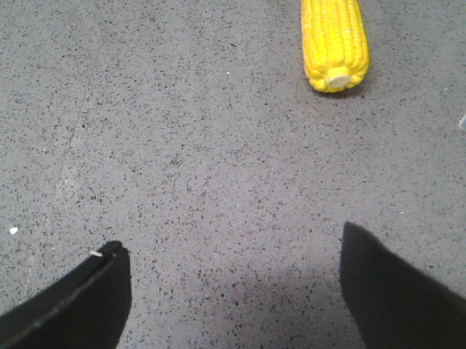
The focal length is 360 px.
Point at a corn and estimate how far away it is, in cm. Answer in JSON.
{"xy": [336, 51], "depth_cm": 27.5}
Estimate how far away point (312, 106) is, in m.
0.302
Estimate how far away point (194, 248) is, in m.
0.244
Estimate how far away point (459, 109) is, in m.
0.301
